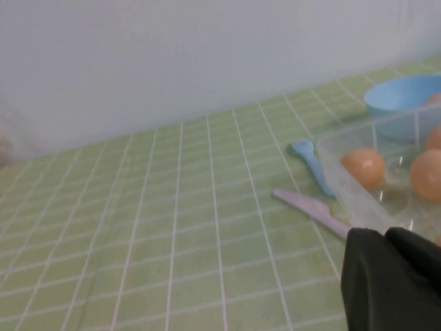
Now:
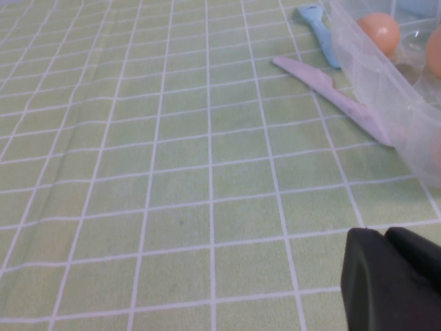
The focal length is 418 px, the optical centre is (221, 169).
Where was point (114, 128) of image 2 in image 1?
[132, 271]
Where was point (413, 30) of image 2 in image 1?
[398, 157]
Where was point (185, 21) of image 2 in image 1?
[192, 163]
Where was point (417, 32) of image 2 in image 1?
[401, 158]
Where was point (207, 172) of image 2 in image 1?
[221, 310]
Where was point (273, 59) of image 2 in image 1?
[273, 192]
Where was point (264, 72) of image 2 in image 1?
[267, 205]
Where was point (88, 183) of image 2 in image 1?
[108, 330]
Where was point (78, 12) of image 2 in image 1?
[97, 162]
